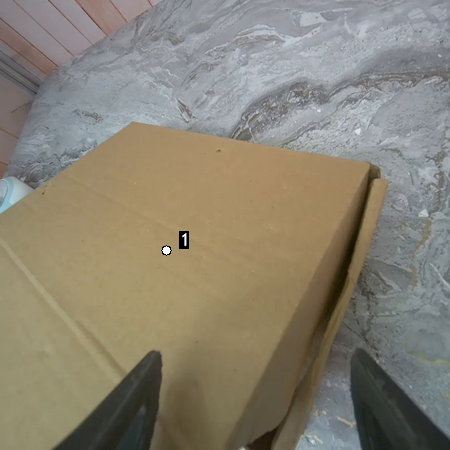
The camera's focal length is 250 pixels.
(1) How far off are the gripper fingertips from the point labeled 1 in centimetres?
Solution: 8.3cm
